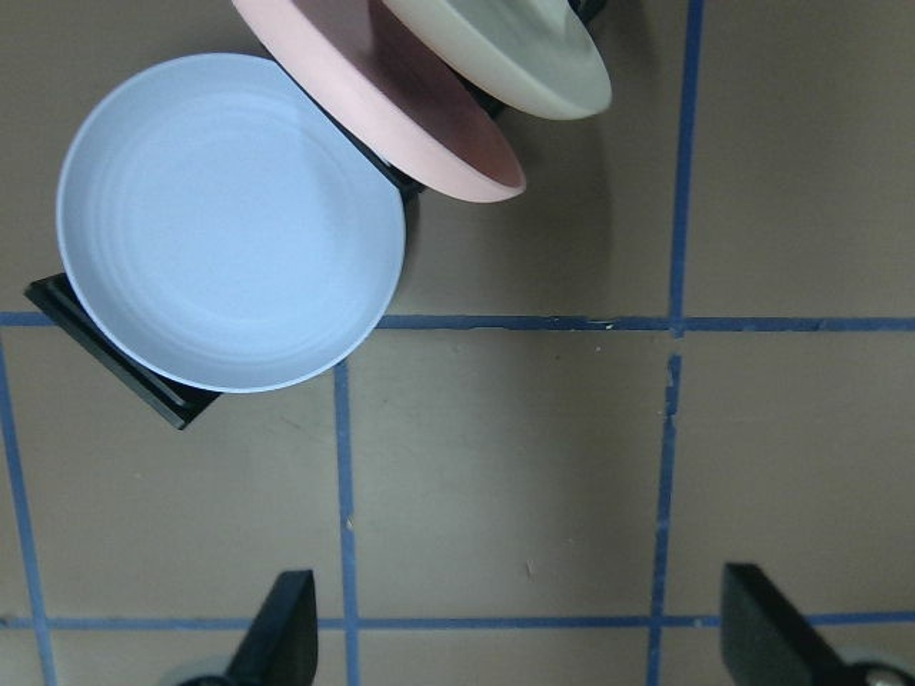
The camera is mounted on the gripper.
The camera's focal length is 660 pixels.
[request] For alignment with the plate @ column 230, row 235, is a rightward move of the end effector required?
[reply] no
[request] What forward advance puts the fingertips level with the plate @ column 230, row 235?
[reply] 28.5 centimeters
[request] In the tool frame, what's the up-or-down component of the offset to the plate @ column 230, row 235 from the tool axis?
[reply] 9.8 centimeters up
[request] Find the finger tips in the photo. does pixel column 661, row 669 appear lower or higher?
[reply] lower
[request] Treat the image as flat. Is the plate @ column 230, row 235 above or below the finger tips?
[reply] above
